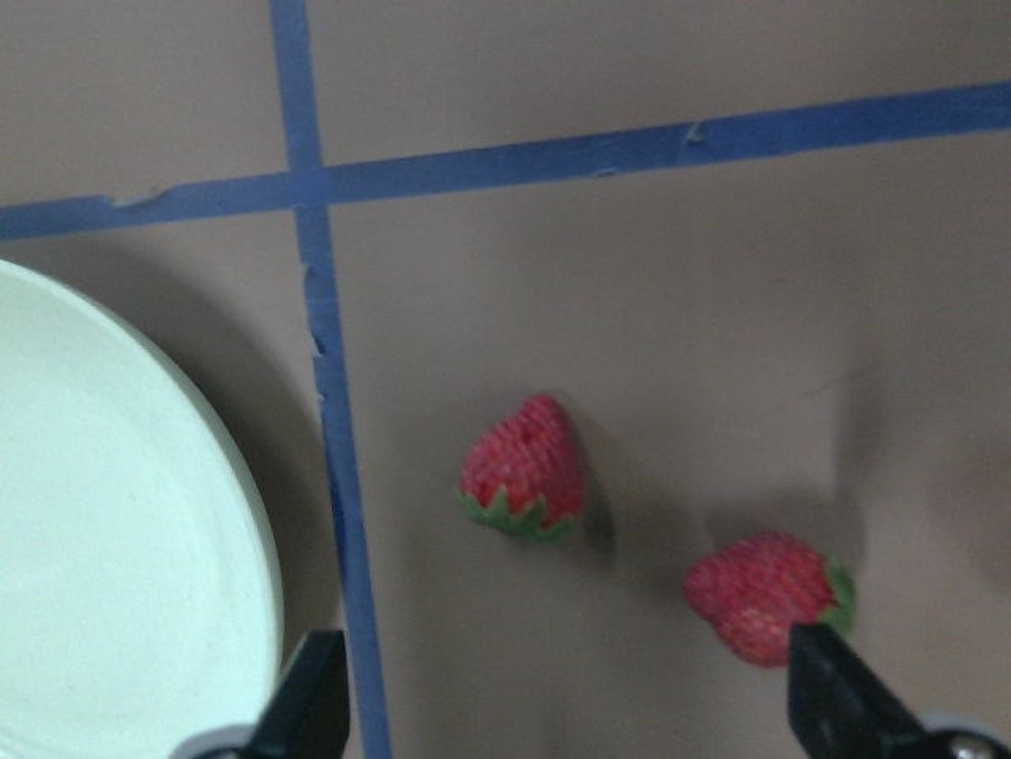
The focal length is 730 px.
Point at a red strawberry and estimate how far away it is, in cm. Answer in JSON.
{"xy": [766, 584], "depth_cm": 16.8}
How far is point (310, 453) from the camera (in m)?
0.213
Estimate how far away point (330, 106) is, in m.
0.189
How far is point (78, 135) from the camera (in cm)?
20.6
